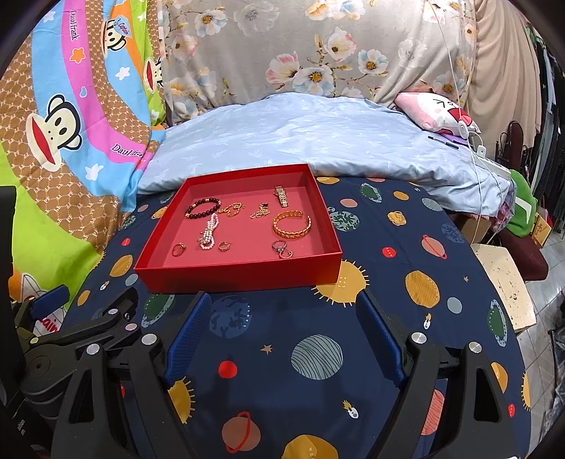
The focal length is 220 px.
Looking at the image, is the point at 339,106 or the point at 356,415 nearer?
the point at 356,415

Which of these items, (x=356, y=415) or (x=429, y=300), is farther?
(x=429, y=300)

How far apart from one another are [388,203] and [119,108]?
863mm

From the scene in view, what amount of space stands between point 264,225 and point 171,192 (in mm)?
281

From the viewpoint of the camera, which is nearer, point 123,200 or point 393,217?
point 393,217

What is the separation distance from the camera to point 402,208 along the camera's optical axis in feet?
1.18

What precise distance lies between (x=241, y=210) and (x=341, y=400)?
32.0cm

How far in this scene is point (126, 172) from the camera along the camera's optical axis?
42.2 centimetres

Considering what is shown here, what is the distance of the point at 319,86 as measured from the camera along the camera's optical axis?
0.95 meters

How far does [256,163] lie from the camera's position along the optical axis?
0.44 metres

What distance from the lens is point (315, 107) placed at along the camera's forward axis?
90.0 cm

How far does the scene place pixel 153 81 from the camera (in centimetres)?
68.0

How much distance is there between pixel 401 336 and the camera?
0.242 ft

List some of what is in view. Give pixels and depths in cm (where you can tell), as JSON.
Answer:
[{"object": "gold cuff bangle", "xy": [291, 224]}, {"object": "pink plush", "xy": [434, 109], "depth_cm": 69.4}, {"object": "stool", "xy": [504, 282]}, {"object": "red tray", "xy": [244, 274], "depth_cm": 22.4}, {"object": "dark bead bracelet", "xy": [202, 208]}]

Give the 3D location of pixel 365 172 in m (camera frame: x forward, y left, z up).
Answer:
(0.439, -0.177, 0.141)

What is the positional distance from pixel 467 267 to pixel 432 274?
0.08 m

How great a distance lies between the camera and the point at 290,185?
0.42 m

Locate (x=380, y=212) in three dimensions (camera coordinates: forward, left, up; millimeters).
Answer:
(348, -165, 43)
